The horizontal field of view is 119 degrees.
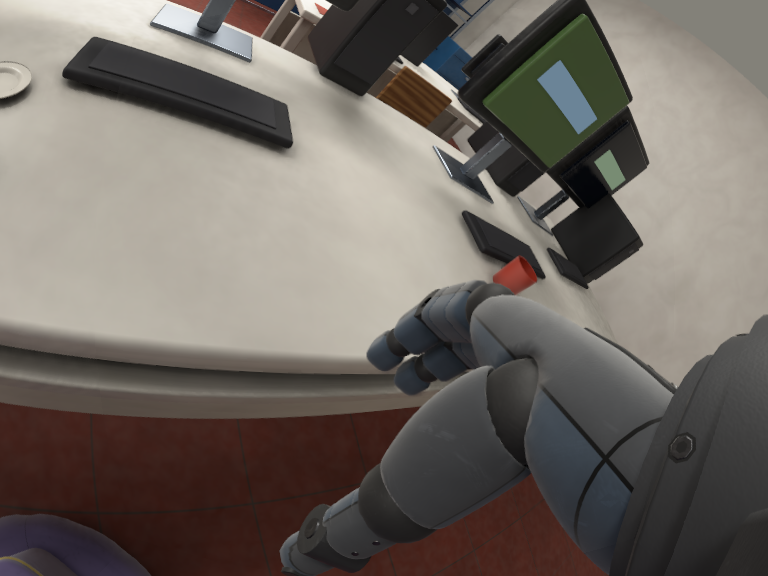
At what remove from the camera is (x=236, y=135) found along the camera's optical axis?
0.57m

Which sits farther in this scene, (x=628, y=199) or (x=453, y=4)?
(x=453, y=4)

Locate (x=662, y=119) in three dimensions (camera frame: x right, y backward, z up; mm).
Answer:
(2899, -2804, 1754)

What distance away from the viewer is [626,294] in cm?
302.2

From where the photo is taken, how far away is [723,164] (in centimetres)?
231.9

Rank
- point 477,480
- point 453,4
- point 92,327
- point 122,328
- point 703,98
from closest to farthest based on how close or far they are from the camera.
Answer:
point 477,480, point 92,327, point 122,328, point 703,98, point 453,4

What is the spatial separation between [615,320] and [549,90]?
2.87 metres

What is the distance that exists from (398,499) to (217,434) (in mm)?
1091

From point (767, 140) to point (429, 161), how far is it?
3696 mm

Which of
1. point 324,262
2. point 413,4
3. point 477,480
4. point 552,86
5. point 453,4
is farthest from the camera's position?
point 453,4

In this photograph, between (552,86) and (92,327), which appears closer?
(92,327)

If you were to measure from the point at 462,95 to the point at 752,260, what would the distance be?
3217 mm

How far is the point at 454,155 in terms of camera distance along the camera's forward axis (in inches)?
56.05

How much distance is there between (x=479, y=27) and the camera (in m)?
4.67

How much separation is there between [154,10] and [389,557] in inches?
70.94

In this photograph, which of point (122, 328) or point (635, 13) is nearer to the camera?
point (122, 328)

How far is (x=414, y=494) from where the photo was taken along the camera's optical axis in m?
0.07

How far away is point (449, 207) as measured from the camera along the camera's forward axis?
1.03 metres

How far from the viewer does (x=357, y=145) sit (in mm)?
861

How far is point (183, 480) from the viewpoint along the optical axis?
81.7cm

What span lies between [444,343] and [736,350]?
129 millimetres

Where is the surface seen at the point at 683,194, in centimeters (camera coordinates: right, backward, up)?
(286.4, -264.8, 89.4)

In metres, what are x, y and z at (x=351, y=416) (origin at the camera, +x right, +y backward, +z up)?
(-0.122, -1.331, -0.483)
